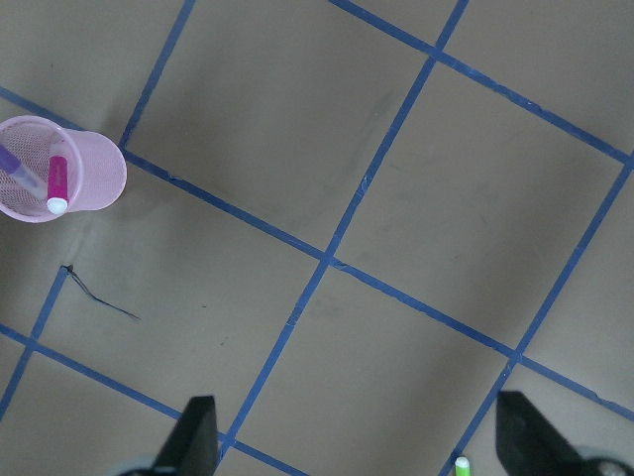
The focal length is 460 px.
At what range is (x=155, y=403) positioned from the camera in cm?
52.4

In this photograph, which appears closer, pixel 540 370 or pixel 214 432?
pixel 214 432

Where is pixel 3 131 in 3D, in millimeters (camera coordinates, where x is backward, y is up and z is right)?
(-393, 91, -271)

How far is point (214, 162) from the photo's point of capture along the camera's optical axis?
487 mm

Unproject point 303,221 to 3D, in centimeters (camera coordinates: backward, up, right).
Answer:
(-49.5, 1.8, -1.7)

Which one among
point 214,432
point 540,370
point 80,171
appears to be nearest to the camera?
point 214,432

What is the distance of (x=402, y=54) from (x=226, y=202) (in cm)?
23.9

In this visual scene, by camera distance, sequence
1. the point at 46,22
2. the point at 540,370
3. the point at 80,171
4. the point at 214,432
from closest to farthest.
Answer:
the point at 214,432, the point at 80,171, the point at 46,22, the point at 540,370

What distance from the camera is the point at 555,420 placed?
52.4 centimetres

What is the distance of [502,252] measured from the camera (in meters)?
0.498

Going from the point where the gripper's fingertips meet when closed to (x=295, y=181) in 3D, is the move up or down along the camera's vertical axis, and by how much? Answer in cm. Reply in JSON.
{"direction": "up", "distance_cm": 11.7}

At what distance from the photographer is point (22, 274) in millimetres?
505

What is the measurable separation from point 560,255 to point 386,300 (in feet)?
0.634

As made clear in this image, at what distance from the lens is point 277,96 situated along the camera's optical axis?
47.8 cm

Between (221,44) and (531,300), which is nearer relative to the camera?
(221,44)

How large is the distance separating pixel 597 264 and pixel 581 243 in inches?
1.20

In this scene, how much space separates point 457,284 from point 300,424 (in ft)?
0.780

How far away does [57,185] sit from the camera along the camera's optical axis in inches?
15.47

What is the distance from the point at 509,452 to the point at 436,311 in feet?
1.247

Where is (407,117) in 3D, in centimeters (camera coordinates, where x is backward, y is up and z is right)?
(-48.0, 12.6, 9.2)

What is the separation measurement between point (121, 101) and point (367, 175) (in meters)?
0.268

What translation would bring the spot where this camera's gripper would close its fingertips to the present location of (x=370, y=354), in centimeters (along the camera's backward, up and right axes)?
(-35.4, -7.2, 4.6)

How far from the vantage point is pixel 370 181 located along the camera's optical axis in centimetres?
48.9

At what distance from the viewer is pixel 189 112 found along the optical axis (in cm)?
48.1

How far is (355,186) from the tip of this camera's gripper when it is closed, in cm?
35.0

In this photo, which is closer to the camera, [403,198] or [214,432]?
[214,432]

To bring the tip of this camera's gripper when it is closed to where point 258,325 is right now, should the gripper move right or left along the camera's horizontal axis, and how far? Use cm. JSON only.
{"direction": "left", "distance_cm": 7.9}
